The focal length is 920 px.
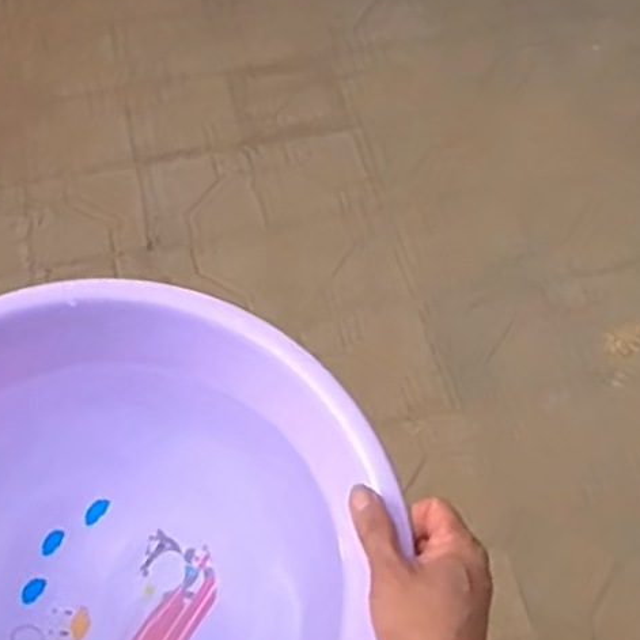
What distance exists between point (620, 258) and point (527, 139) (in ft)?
1.221

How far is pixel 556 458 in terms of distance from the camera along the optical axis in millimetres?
1659

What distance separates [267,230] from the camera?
6.384 ft

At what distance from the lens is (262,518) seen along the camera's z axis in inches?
23.84

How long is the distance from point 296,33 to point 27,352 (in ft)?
6.166

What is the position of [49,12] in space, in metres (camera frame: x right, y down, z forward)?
(-0.692, -0.784, 2.330)

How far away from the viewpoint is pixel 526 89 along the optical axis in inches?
86.75

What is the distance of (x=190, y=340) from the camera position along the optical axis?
585 mm

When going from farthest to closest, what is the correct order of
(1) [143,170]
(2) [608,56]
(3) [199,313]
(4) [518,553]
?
(2) [608,56]
(1) [143,170]
(4) [518,553]
(3) [199,313]

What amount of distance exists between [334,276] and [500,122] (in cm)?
57.2

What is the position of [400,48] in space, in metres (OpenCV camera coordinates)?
(0.191, -0.662, 2.297)

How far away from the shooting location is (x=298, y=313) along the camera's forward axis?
72.08 inches

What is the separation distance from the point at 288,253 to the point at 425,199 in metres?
0.326

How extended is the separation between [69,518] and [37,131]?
1.653 m

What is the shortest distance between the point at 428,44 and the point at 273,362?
189.7 cm

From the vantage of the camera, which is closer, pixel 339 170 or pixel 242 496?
pixel 242 496

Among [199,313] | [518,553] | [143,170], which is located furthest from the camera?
[143,170]

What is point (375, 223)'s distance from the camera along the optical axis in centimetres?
197.4

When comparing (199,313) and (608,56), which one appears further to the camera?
(608,56)

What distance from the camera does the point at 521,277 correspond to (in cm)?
189.1

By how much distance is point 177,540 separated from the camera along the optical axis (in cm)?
60.3

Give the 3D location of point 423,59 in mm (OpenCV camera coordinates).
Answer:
(245, -628, 2277)

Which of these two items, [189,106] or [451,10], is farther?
[451,10]
